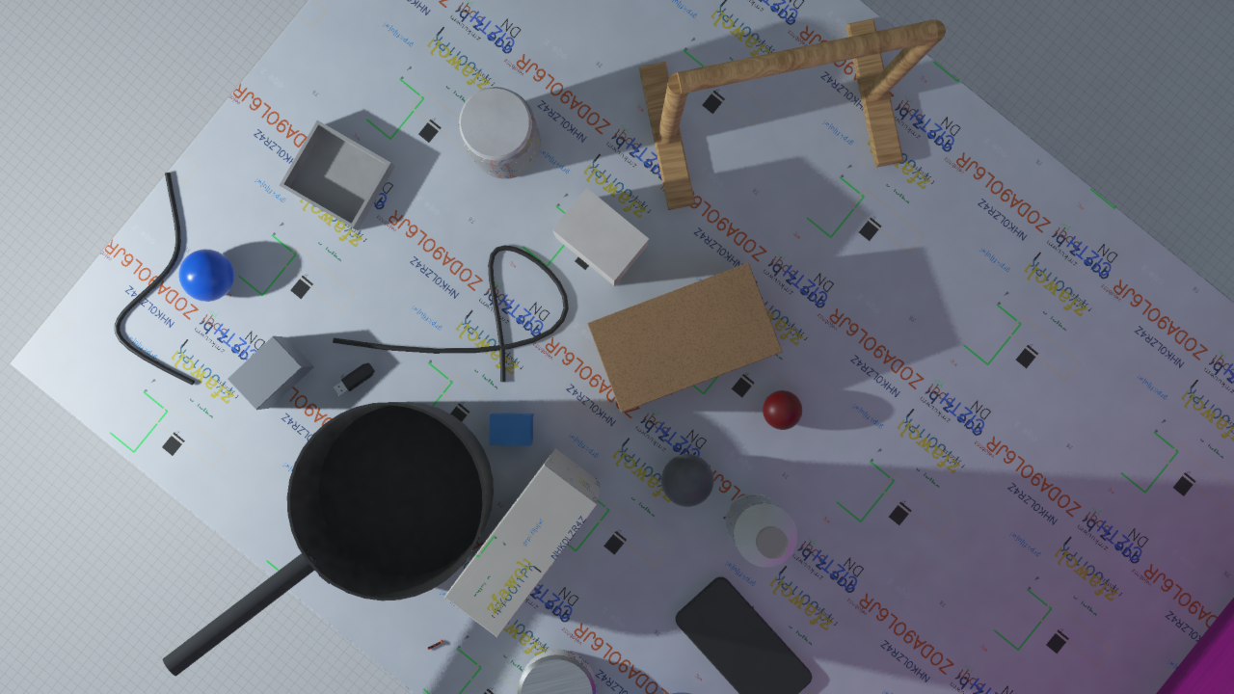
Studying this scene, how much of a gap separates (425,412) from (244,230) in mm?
314

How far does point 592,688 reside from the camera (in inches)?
52.58

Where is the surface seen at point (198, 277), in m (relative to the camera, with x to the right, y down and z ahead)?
(-0.442, -0.074, 1.319)

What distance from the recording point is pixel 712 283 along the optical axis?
130.7cm

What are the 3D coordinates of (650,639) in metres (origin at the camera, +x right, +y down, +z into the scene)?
(0.036, 0.321, 1.371)

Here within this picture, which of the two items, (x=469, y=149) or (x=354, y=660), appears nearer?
(x=469, y=149)

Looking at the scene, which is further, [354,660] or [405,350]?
[354,660]

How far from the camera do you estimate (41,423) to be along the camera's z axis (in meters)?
2.109

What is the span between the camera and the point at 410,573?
1367mm

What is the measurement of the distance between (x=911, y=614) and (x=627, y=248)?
20.13 inches

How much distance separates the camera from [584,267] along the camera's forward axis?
4.515 ft

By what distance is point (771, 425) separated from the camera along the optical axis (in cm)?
134.7

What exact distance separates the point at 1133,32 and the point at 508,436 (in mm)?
1418

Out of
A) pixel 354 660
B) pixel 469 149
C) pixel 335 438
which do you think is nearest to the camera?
pixel 469 149

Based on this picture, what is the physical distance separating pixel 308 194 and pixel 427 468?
1.081 feet

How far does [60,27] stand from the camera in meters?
2.119

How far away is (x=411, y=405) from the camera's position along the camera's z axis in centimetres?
126.0

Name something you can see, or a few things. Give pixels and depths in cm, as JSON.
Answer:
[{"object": "box", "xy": [525, 543], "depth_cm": 115.5}, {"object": "tray", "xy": [337, 175], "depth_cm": 137.4}]
